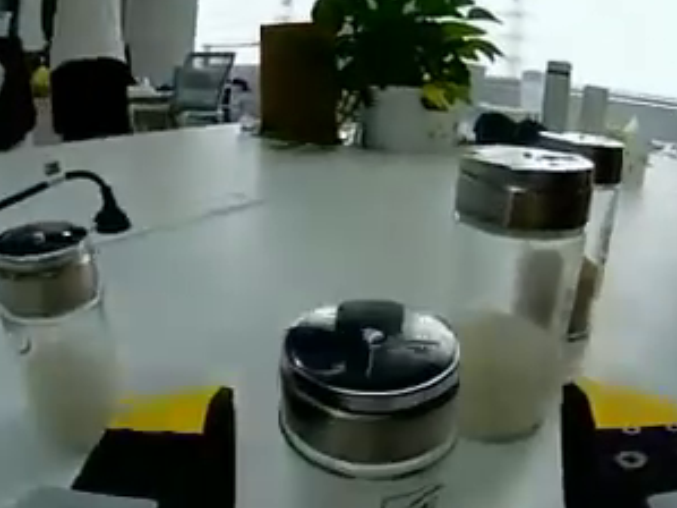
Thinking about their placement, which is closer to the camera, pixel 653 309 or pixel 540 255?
pixel 540 255

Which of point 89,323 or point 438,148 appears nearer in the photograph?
point 89,323

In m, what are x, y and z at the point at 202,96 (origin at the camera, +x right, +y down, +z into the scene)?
(-0.811, -0.884, 2.590)

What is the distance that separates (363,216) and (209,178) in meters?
0.25

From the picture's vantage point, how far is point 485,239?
0.527 feet

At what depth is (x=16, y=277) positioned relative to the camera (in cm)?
13.7

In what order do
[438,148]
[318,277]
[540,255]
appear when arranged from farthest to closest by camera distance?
[438,148]
[318,277]
[540,255]

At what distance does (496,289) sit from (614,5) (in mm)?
2365

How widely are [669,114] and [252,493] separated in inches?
92.82

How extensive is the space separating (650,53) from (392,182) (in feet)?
6.39

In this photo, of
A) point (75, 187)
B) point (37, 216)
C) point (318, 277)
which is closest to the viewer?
point (318, 277)

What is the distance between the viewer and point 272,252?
0.39m

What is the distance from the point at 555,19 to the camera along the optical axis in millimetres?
1983

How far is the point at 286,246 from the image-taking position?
1.346 feet

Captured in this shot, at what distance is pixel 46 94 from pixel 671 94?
326.9 cm

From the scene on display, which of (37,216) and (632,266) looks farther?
(37,216)

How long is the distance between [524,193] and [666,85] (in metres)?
2.30

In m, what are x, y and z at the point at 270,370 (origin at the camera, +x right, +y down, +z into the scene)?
(-0.036, 0.061, 0.241)

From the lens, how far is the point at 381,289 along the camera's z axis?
13.30 inches

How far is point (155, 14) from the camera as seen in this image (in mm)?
4041

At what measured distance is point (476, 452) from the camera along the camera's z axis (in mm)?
184

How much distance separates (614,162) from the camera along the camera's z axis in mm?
223

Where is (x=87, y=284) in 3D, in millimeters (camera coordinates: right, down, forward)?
(-92, 14, 157)
